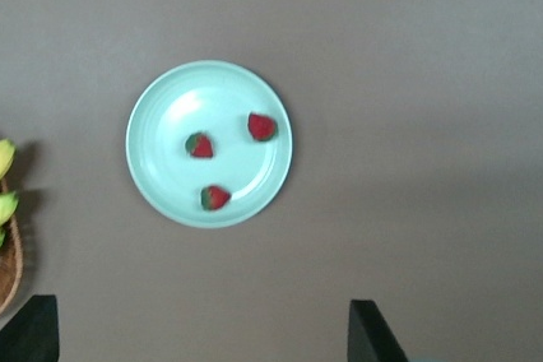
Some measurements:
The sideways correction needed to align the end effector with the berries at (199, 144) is 1.3 inches to the left.
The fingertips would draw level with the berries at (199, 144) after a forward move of 16.7 inches.
